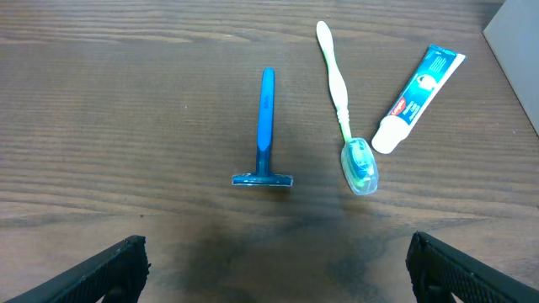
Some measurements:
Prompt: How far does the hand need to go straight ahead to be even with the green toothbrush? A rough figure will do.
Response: I'd say 90 mm.

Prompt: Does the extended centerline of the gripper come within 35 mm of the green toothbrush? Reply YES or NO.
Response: NO

